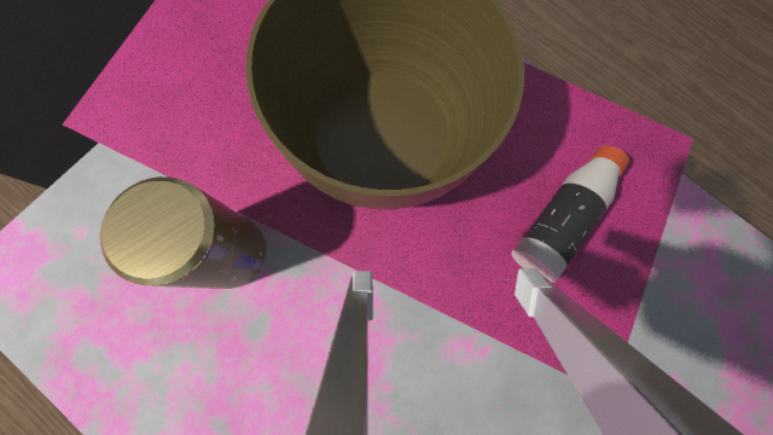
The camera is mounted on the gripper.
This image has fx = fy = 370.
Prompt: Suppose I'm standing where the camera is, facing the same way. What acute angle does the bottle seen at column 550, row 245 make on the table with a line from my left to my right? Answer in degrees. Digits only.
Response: 51

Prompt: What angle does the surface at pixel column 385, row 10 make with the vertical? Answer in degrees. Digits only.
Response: 11

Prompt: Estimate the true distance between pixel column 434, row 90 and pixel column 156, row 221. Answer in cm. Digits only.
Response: 27.1

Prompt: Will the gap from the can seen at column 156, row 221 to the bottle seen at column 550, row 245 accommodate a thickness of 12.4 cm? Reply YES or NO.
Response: YES

